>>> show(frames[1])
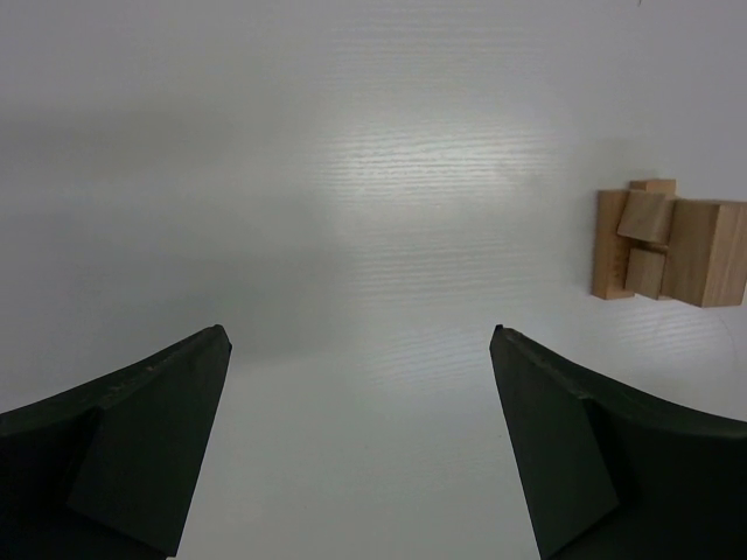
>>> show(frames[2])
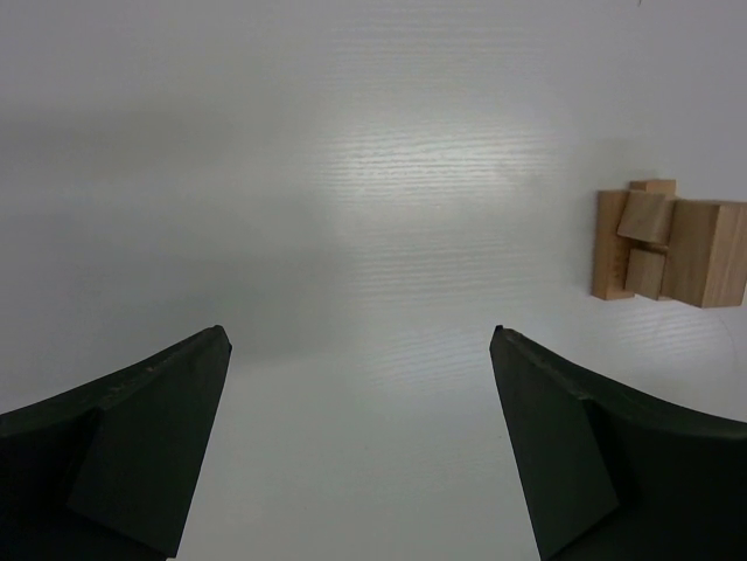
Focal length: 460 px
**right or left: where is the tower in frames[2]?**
right

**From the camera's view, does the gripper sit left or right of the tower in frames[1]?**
left

